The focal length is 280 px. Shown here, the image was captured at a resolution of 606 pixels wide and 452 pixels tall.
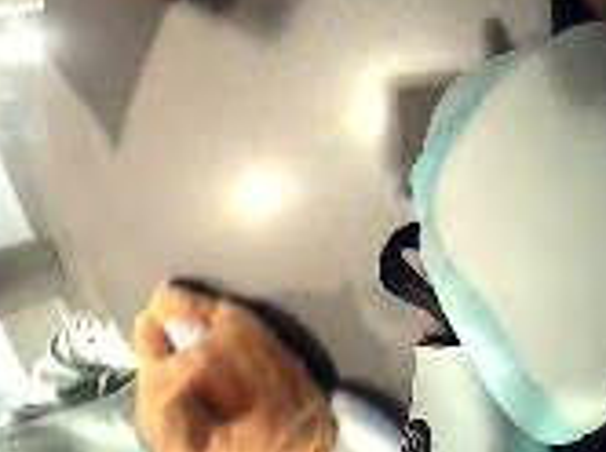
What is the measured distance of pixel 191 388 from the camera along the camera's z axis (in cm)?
11.6

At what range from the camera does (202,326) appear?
154mm

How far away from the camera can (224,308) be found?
0.158 m

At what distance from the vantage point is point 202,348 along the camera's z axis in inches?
5.26

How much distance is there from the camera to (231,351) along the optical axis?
0.136 m

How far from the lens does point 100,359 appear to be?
45.3 centimetres

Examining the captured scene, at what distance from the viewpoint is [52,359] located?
1.385 ft

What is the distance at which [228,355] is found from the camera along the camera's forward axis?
5.27 inches
